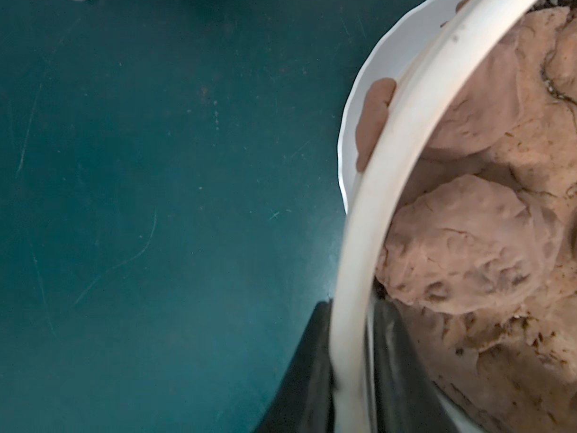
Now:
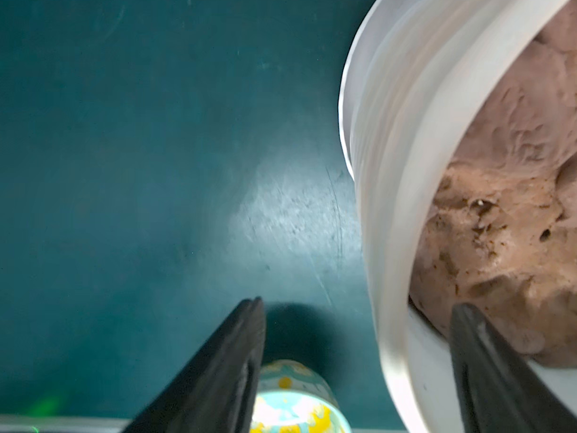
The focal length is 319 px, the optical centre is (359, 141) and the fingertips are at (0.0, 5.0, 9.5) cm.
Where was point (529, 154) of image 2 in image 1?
[513, 276]
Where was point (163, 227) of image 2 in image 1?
[240, 387]
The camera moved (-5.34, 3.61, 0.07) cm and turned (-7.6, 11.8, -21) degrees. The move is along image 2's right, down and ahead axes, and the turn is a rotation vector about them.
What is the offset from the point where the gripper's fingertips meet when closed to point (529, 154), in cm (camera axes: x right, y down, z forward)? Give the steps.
Same point in image 1: (513, 276)
Lens distortion: small
Without the rotation = (513, 276) rotated by (7.6, -11.8, 21) degrees = (390, 253)
Shift in x = 390 - 529 = -139 px
Pixels from centre = 390 - 359 = 31 px
Depth = (focal length * move right - pixels from centre * move ahead) / shift = (319 * (-5.34) - 31 * 0.07) / (-139) = (-1703.46 - 2.17) / (-139) = -1705.63 / (-139) = 12.3 cm
Right of the camera = (x - centre x) * depth / focal length = (529 - 359) * 12.3 / 319 = 6.6 cm
Down from the camera = (y - centre y) * depth / focal length = (154 - 141) * 12.3 / 319 = 0.5 cm
From the fingertips = (right, down, depth) - fingertips = (6.6, 0.5, 12.3) - (0.0, 5.0, 9.5) = (6.6, -4.5, 2.8) cm
Between the fingers? no
